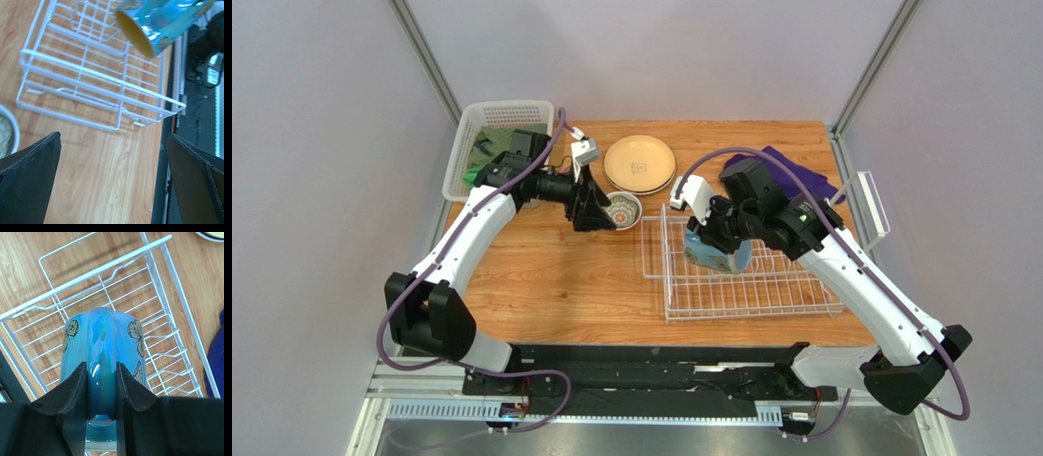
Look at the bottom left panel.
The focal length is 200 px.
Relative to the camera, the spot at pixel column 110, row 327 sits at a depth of 13.8 cm.
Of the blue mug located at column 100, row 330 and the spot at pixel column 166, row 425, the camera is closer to the spot at pixel column 166, row 425.
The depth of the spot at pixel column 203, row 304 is 44.0 cm.
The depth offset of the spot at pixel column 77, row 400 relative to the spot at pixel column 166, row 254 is -20.0 cm.
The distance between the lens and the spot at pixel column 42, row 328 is 36.8 cm.
